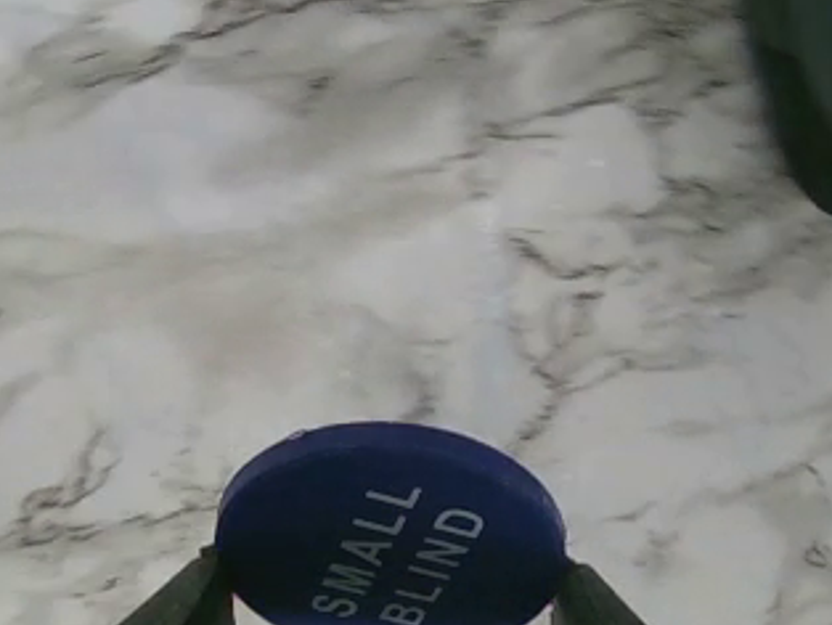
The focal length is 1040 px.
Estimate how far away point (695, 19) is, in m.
0.234
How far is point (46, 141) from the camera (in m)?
0.206
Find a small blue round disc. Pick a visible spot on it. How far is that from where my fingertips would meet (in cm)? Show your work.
Where the fingertips would meet: at (397, 588), depth ≈ 14.9 cm
Small blue round disc: at (377, 538), depth ≈ 13.7 cm
Ahead = object depth − fingertip depth = 13.7 − 14.9 = -1.2 cm
Right of the fingertips ≈ -0.2 cm
Down from the fingertips ≈ -0.8 cm
Distance = √(ahead² + right² + down²) = √((-1.2)² + (-0.2)² + (-0.8)²) = 1.5 cm
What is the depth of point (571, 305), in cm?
26.0
